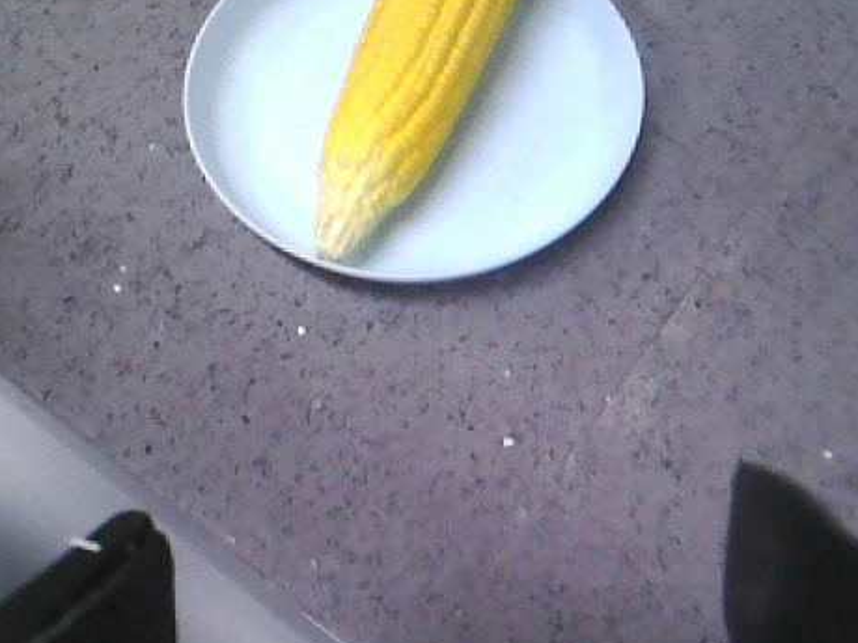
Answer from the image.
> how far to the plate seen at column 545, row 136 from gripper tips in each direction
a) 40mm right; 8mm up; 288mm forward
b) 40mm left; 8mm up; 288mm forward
a
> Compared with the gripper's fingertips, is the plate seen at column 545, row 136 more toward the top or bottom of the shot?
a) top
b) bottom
a
